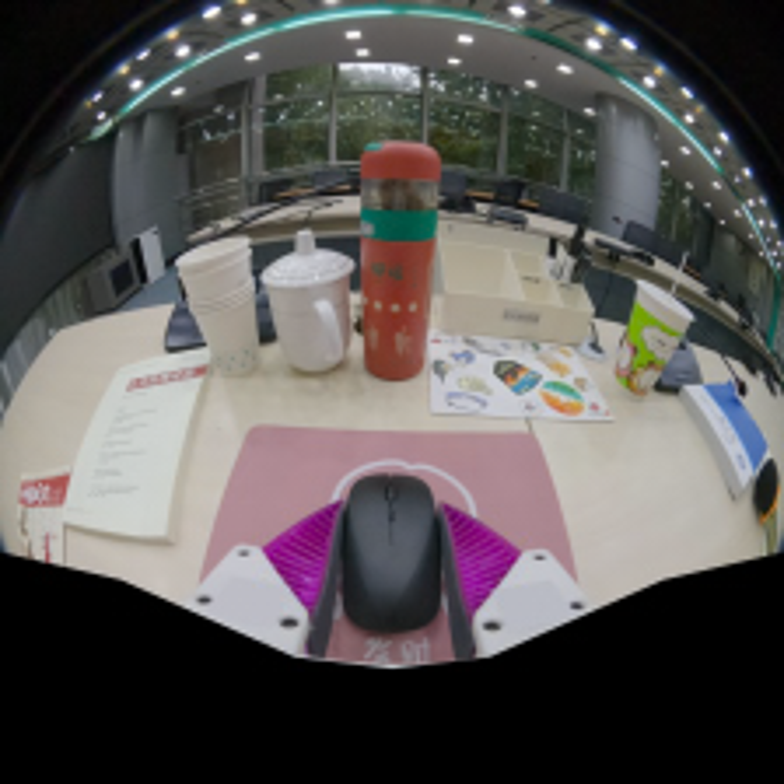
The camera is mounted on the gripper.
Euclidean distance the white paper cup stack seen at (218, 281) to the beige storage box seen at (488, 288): 0.352 m
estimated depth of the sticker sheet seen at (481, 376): 0.320 m
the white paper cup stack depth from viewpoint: 0.234 m
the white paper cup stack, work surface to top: 0.141 m
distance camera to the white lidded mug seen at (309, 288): 0.240 m
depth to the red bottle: 0.191 m
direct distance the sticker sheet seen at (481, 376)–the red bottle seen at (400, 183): 0.209 m
